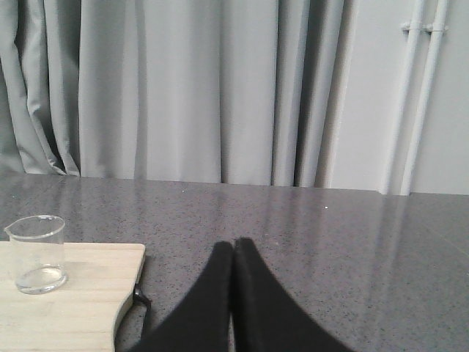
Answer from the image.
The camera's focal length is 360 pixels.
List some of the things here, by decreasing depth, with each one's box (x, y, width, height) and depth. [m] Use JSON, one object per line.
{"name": "gray curtain", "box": [0, 0, 343, 186], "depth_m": 0.754}
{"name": "white pipe", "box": [399, 0, 49, 195], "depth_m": 0.720}
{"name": "white pipe", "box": [380, 0, 46, 194], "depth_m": 0.714}
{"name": "clear glass cup", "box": [4, 215, 63, 79], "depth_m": 0.333}
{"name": "light wooden board", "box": [0, 242, 145, 110], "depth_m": 0.320}

